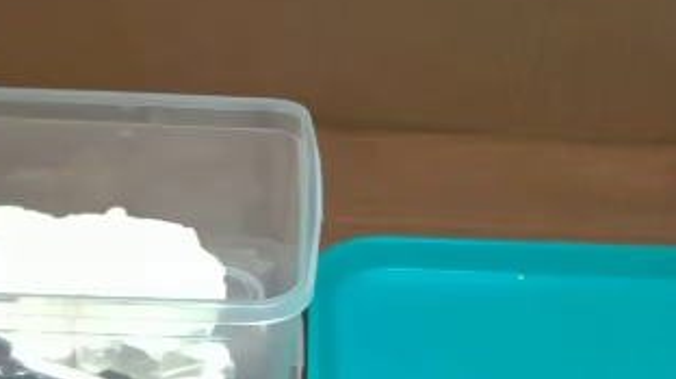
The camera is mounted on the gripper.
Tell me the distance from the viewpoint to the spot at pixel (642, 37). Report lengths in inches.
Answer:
23.4 inches
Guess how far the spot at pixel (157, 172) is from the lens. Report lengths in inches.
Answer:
15.4 inches
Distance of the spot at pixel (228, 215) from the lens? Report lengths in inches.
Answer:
16.0 inches
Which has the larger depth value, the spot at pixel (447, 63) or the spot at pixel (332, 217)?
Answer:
the spot at pixel (447, 63)
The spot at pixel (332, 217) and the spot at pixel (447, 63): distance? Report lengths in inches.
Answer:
7.7 inches
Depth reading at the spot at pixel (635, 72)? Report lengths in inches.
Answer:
24.0 inches
